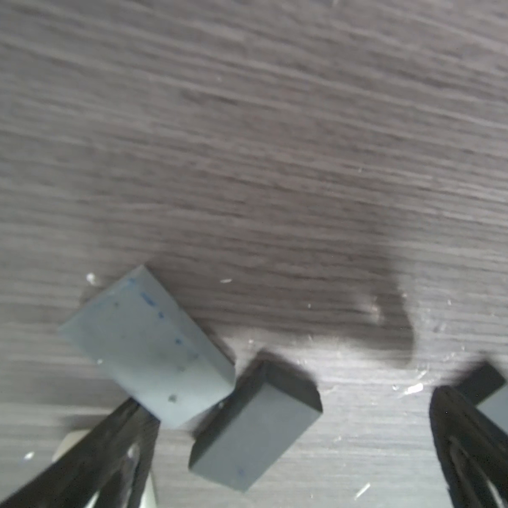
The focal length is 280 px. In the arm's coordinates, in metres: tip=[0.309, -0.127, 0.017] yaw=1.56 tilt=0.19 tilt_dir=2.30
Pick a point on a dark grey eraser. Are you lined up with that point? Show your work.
Dark grey eraser: pixel (255, 426)
Going straight down, the gripper lands at: (289, 404)
Gap right in the picture ≈ -0.011 m
Gap up in the picture ≈ -0.002 m
Picture right, in the arm's axes = (cos(yaw), sin(yaw)) = (cos(1.56), sin(1.56)) = (0.011, 1.000)
Picture up, in the arm's axes = (-sin(yaw), cos(yaw)) = (-1.000, 0.011)
Move = gap right · picture right + gap up · picture up = -0.011 · (0.011, 1.000) + (-0.002) · (-1.000, 0.011) = (0.002, -0.011) m
New position = tip + move = (0.309, -0.127) + (0.002, -0.011) = (0.311, -0.138) m
Length of the move = √(0.002² + (-0.011)²) = 0.011 m
Lined up (within 0.02 m)? 0.011 < 0.02, so yes
